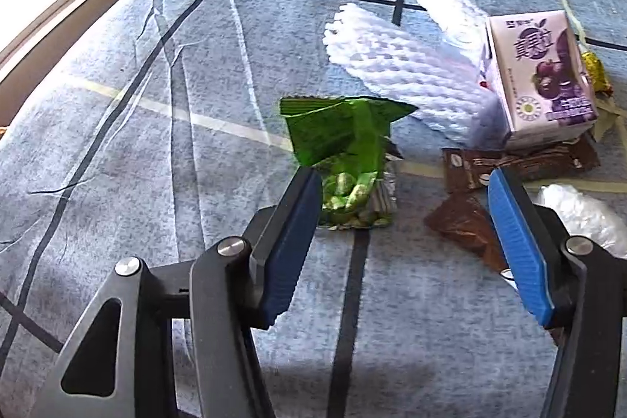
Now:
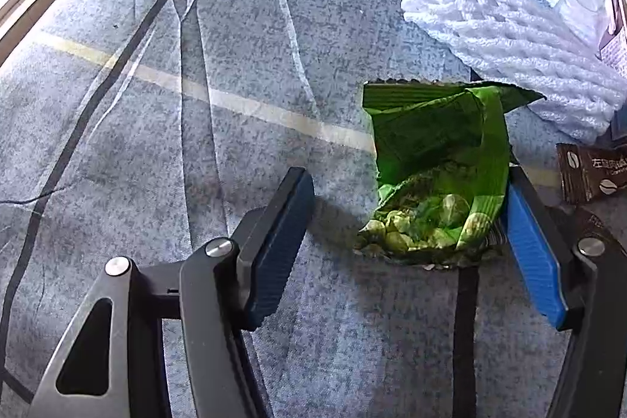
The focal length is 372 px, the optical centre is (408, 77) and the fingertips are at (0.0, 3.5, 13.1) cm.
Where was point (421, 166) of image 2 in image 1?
[325, 155]
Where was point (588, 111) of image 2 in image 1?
[450, 119]
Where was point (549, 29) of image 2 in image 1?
[424, 61]
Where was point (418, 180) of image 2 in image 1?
[321, 165]
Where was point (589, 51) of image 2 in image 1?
[461, 74]
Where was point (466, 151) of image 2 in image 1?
[354, 144]
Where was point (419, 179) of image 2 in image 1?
[322, 164]
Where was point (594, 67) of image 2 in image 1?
[459, 86]
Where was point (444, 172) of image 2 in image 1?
[338, 159]
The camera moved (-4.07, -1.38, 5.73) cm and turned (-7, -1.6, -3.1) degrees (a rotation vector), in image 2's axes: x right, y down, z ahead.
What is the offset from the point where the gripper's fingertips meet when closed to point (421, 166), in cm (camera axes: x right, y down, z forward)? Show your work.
Same point in image 1: (325, 155)
Lens distortion: small
Without the rotation = (325, 155) rotated by (7, 1.6, 3.1) degrees = (334, 104)
Disparity in x = 334 - 421 = -87 px
Pixels from centre = 334 - 408 = -74 px
Depth = (focal length * move right - pixels from centre * move ahead) / disparity = (372 * (-4.07) - (-74) * 5.73) / (-87) = (-1514.04 - (-424.02)) / (-87) = -1090.02 / (-87) = 12.5 cm
Right of the camera = (x - centre x) * depth / focal length = (421 - 408) * 12.5 / 372 = 0.4 cm
Down from the camera = (y - centre y) * depth / focal length = (166 - 77) * 12.5 / 372 = 3.0 cm
Offset = (right, down, depth) - fingertips = (0.4, 3.0, 12.5) - (0.0, 3.5, 13.1) = (0.4, -0.5, -0.6) cm
Between the fingers? yes
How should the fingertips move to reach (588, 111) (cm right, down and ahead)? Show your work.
Same point in image 1: (450, 119)
Lens distortion: too large to triangulate
Depth by eye ≈ 13.0 cm
Right of the camera ≈ 6.9 cm
Down from the camera ≈ 1.3 cm
Offset = (right, down, depth) - fingertips = (6.9, 1.3, 13.0) - (0.0, 3.5, 13.1) = (6.9, -2.2, -0.1) cm
Between the fingers? no
